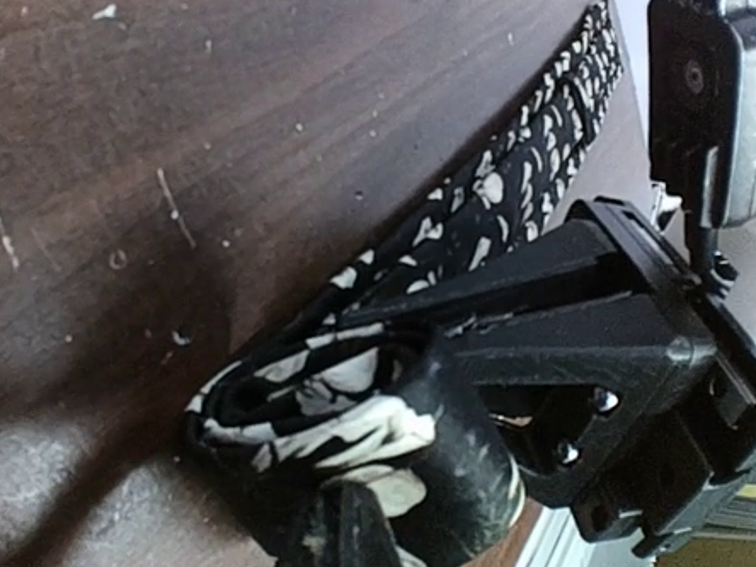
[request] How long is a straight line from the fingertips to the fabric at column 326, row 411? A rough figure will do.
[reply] 2 cm.
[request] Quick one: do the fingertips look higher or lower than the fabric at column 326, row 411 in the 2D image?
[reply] Lower.
